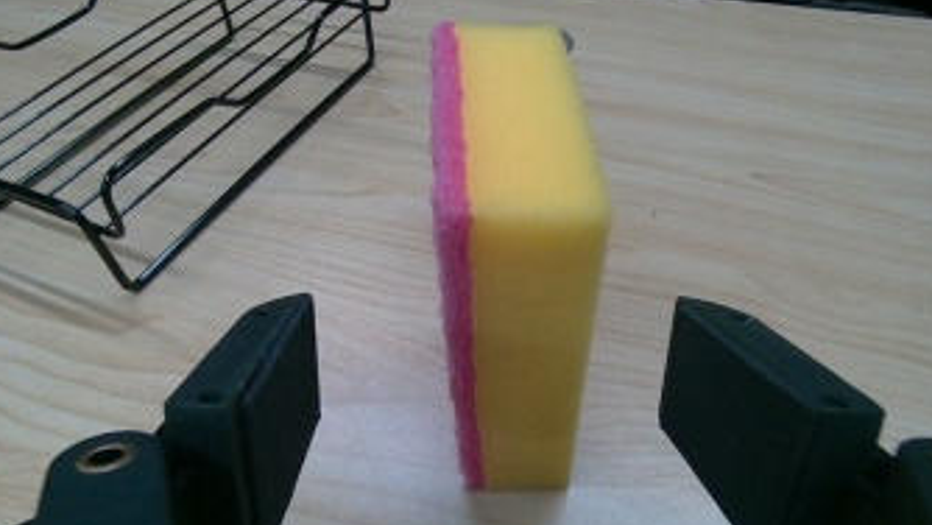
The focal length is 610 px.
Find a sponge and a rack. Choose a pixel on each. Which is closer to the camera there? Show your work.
Sponge: pixel (520, 194), depth: about 10.3 cm
Rack: pixel (79, 154), depth: about 31.6 cm
Depths: 10.3 < 31.6
Answer: sponge
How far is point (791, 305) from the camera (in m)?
0.220
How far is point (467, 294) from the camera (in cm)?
11.4
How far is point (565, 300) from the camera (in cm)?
11.5
